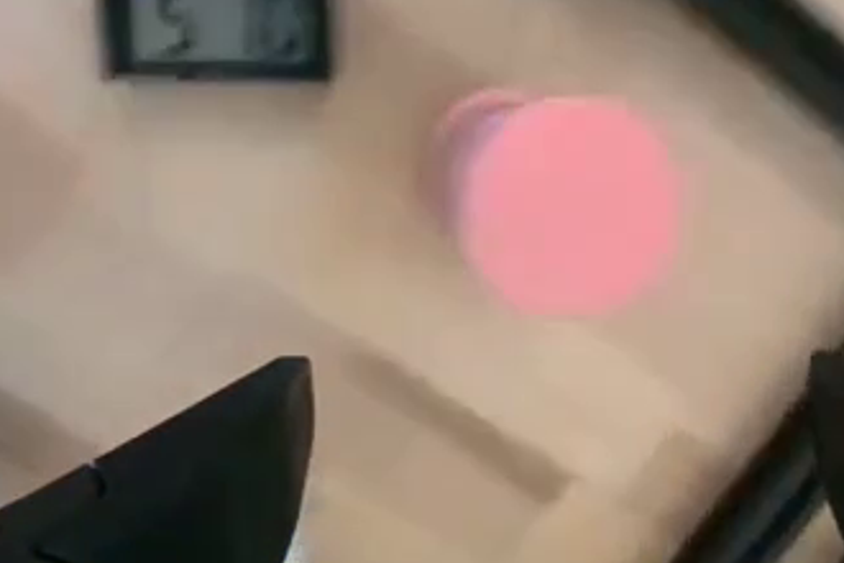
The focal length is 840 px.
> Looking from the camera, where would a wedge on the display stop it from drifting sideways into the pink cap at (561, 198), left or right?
right
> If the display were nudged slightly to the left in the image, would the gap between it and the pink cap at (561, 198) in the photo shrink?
no
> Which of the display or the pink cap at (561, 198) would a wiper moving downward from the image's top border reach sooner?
the display
